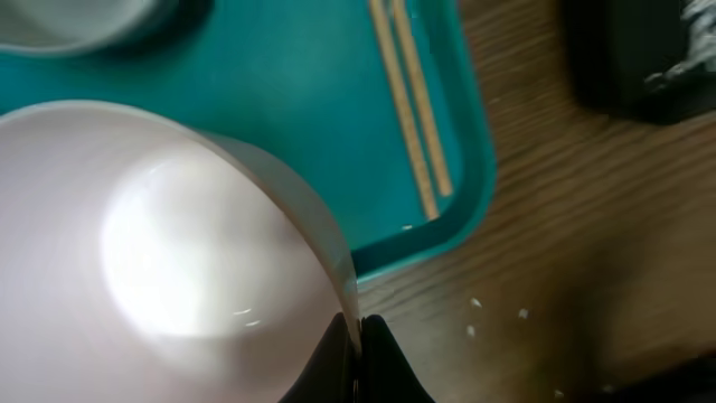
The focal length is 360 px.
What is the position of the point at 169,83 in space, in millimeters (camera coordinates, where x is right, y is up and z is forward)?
(-101, 63, 192)

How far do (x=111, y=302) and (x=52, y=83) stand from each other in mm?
141

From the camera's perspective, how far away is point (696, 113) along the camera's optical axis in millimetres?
186

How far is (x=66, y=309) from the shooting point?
0.107 metres

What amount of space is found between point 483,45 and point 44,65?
0.766 feet

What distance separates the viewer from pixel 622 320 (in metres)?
0.256

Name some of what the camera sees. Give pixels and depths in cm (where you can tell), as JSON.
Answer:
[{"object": "small white plate", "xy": [157, 258]}, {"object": "teal tray", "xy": [313, 101], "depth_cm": 20.1}]

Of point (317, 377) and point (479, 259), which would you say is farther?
point (479, 259)

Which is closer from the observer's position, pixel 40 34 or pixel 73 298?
pixel 73 298

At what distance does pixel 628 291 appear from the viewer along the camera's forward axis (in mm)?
251

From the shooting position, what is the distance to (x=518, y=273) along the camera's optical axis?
23.9cm

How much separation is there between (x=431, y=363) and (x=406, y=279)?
0.066m

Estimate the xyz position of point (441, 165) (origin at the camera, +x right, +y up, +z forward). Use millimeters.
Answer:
(48, 22, 211)

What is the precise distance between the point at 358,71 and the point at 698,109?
0.178 meters

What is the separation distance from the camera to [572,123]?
22.0 cm

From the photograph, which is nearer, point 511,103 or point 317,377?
point 317,377

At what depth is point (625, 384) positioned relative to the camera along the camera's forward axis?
0.882 ft

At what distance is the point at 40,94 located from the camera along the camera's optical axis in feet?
0.614
